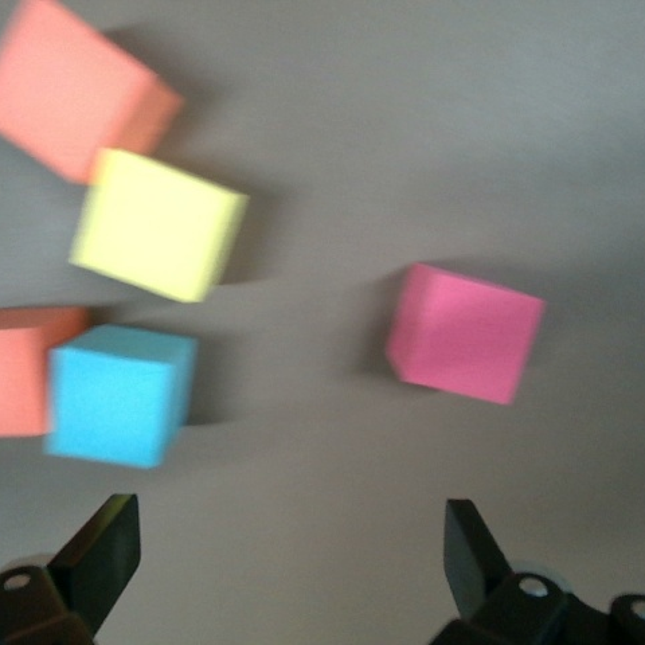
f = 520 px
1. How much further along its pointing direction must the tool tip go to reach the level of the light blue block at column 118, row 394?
About 11.5 centimetres along the axis.
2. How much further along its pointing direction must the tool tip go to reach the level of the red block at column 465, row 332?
About 11.5 centimetres along the axis.
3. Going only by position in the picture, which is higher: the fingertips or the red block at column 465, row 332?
The red block at column 465, row 332 is higher in the picture.
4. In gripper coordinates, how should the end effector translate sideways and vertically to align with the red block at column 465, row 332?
You'd move 8.4 centimetres to the right and 5.0 centimetres up.
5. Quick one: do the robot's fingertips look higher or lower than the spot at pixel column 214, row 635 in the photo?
The robot's fingertips are higher in the photo.
